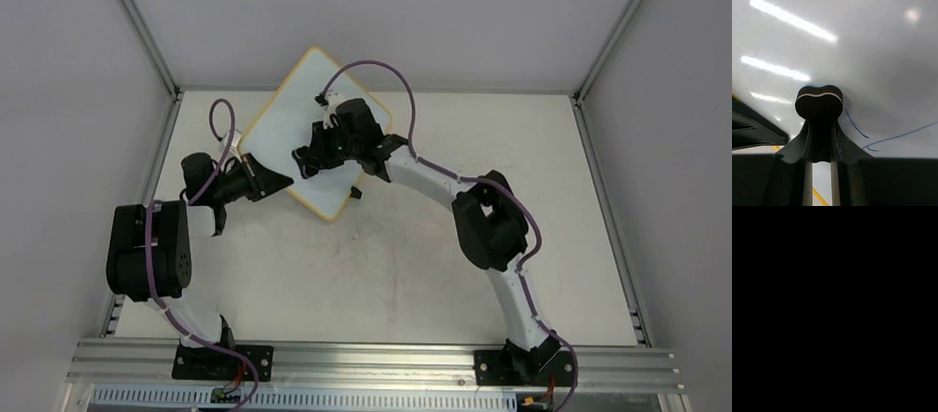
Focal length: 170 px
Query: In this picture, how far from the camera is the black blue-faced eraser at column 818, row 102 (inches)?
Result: 5.1 in
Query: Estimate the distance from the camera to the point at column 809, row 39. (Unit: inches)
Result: 5.1 in
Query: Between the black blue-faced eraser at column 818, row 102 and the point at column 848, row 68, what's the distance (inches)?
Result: 1.4 in
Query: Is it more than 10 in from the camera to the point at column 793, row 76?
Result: no
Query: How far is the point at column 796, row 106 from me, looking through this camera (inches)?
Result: 5.1 in
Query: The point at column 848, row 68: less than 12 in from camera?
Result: yes
